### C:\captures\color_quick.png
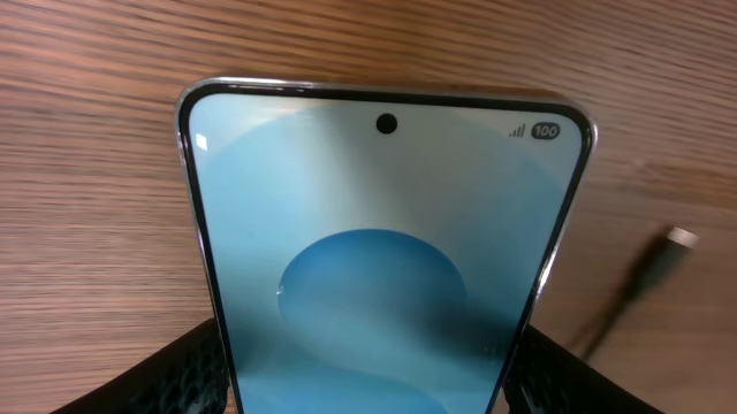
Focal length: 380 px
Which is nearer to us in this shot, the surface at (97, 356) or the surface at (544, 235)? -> The surface at (544, 235)
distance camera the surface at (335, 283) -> Around 7.8 centimeters
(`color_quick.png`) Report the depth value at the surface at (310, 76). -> Around 11.0 centimeters
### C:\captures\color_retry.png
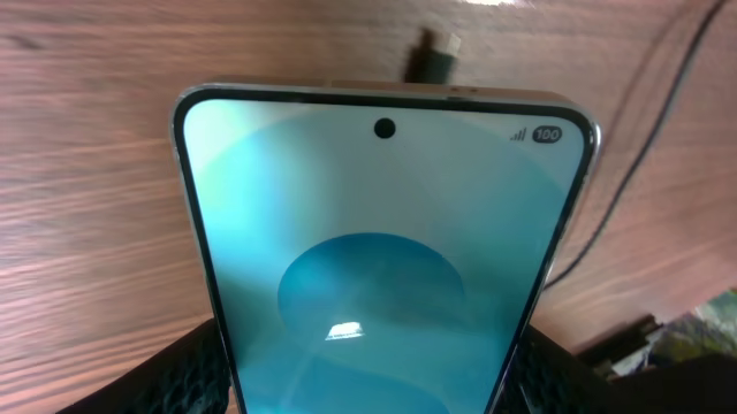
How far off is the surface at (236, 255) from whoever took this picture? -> Around 7.3 centimeters
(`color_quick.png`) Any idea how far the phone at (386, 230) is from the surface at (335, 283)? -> Around 1.6 centimeters
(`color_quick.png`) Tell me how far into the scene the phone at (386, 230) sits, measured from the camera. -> Around 7.3 centimeters
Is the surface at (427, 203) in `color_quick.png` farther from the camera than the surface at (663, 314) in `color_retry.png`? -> No
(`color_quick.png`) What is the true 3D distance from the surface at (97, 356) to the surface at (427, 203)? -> Around 14.1 centimeters
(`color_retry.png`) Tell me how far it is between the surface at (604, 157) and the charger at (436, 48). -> Around 15.2 centimeters
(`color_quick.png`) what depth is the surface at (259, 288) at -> Around 7.9 centimeters
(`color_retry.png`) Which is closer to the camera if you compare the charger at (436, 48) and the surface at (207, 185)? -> The surface at (207, 185)
